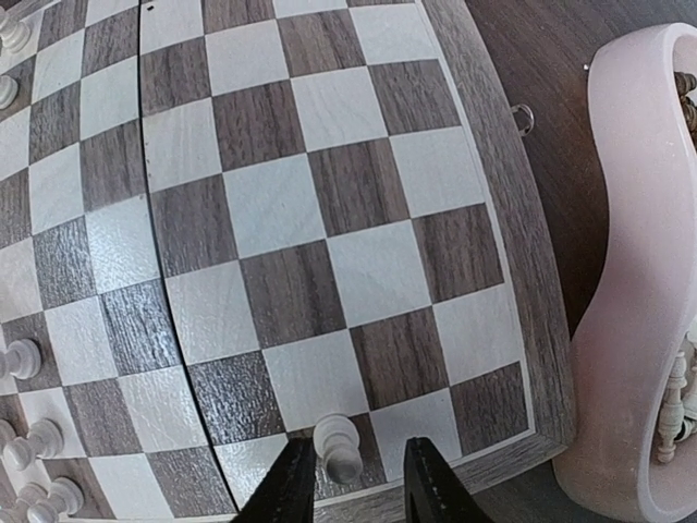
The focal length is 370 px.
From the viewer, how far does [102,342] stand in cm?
11.1

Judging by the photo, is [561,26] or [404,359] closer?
[404,359]

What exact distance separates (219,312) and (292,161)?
0.056m

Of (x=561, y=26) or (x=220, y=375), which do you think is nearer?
(x=220, y=375)

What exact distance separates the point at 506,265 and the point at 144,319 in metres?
0.132

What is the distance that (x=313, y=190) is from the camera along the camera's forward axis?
122 millimetres

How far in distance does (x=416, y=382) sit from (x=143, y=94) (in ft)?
0.486

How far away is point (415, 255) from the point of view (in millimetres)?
125

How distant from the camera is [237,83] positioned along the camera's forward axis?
0.122 meters

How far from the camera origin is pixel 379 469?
11.9cm

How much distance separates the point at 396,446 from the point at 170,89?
15.6 cm

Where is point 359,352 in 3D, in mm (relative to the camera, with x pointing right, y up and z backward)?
(2, -31, -121)

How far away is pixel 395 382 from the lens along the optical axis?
122 mm

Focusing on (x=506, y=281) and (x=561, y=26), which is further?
(x=561, y=26)

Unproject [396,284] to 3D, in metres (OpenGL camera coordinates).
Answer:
(0.015, -0.009, -0.124)

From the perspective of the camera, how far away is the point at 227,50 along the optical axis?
122 mm

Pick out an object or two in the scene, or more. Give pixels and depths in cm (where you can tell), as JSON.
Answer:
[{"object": "pink double bowl", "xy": [637, 274], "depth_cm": 13.8}, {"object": "board", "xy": [327, 218], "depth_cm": 12.2}, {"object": "upright cream pawn", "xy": [338, 445]}]

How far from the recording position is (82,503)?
0.103 meters
